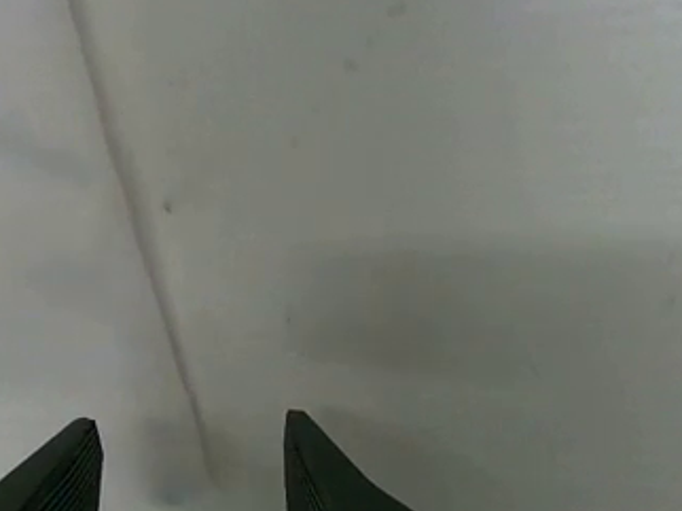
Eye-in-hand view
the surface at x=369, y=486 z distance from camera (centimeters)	11
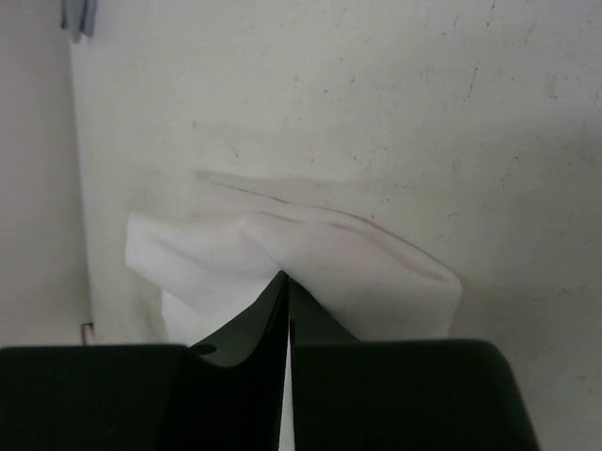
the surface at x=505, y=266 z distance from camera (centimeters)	10
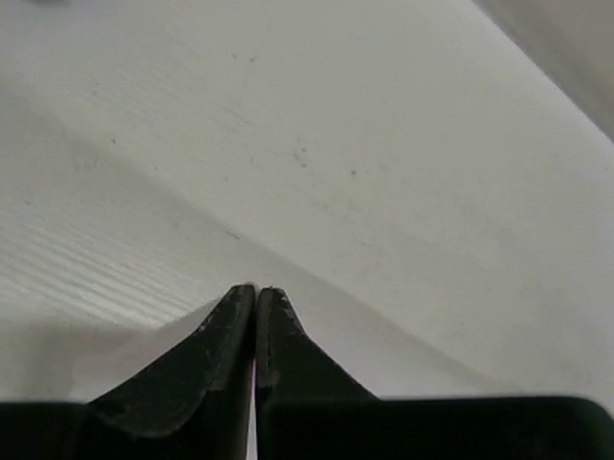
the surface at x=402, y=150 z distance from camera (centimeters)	39
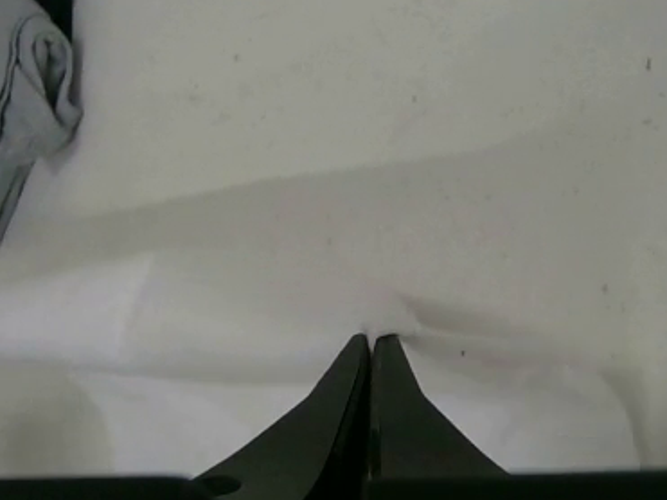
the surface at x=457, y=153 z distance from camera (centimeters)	29
